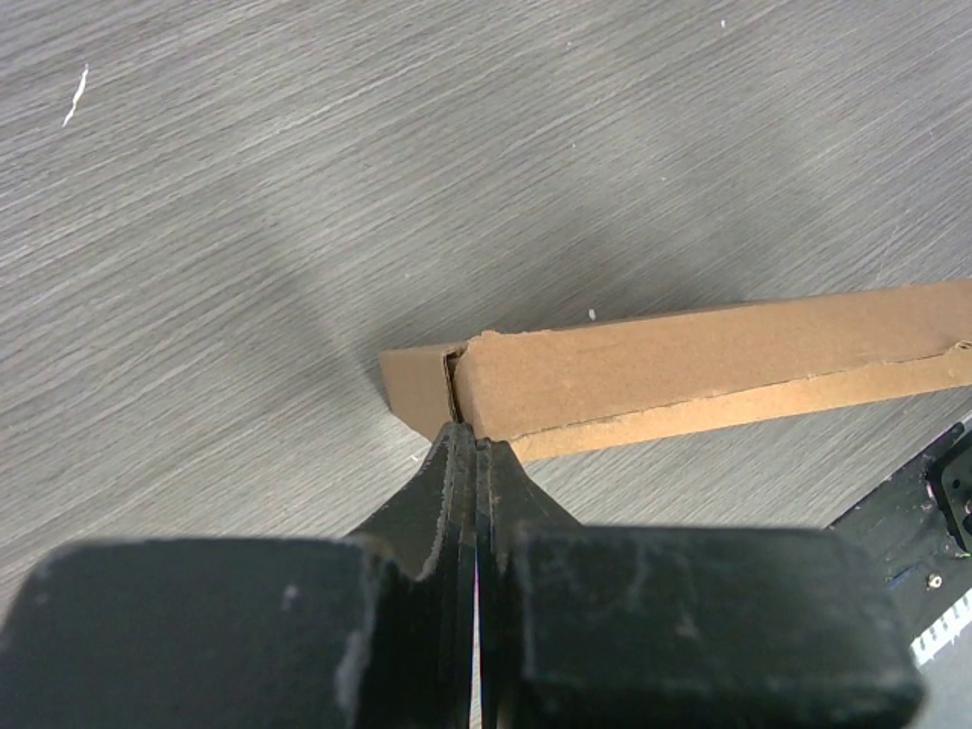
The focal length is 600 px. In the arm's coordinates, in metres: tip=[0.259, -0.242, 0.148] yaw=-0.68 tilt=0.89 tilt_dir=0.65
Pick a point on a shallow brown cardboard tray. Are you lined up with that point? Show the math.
Shallow brown cardboard tray: pixel (599, 386)
Going straight down, the gripper lands at: (420, 413)
Error right in the image ≈ 0.029 m
Error up in the image ≈ 0.013 m
Image right, in the arm's axes = (cos(yaw), sin(yaw)) = (cos(-0.68), sin(-0.68)) = (0.778, -0.629)
Image up, in the arm's axes = (-sin(yaw), cos(yaw)) = (0.629, 0.778)
Move = error right × image right + error up × image up = 0.029 × (0.778, -0.629) + 0.013 × (0.629, 0.778) = (0.031, -0.008) m
Goal = tip + move = (0.259, -0.242) + (0.031, -0.008) = (0.290, -0.250) m
Length of the move = √(0.031² + (-0.008)²) = 0.032 m
Lined up (within 0.02 m)? 0.032 ≥ 0.02, so no
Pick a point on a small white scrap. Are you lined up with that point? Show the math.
Small white scrap: pixel (79, 91)
Going straight down, the gripper lands at: (420, 413)
Error right in the image ≈ -0.125 m
Error up in the image ≈ 0.124 m
Image right, in the arm's axes = (cos(yaw), sin(yaw)) = (cos(-0.68), sin(-0.68)) = (0.778, -0.629)
Image up, in the arm's axes = (-sin(yaw), cos(yaw)) = (0.629, 0.778)
Move = error right × image right + error up × image up = -0.125 × (0.778, -0.629) + 0.124 × (0.629, 0.778) = (-0.019, 0.175) m
Goal = tip + move = (0.259, -0.242) + (-0.019, 0.175) = (0.240, -0.067) m
Length of the move = √((-0.019)² + 0.175²) = 0.176 m
Lined up (within 0.02 m)? 0.176 ≥ 0.02, so no
